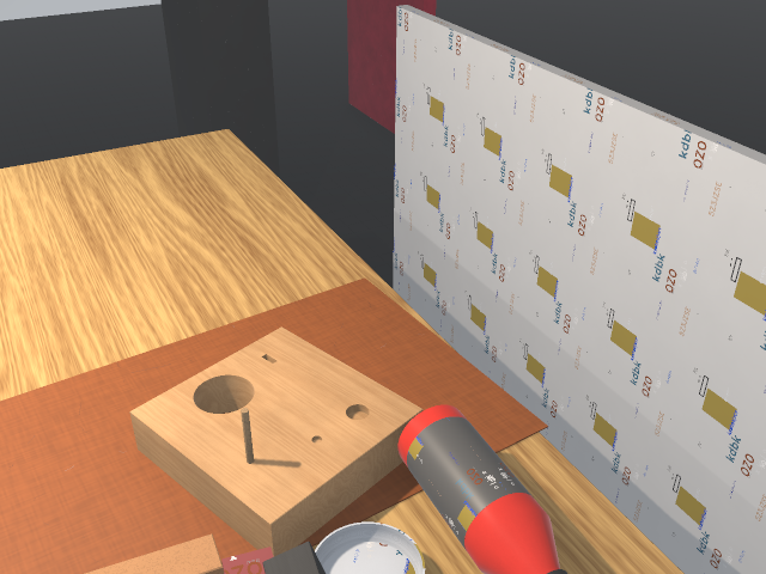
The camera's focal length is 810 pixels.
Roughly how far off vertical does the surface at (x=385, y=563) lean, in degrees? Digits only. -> 90
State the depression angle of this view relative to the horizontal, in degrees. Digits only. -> 32
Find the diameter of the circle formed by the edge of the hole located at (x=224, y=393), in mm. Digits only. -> 49
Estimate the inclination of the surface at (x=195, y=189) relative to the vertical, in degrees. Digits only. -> 90
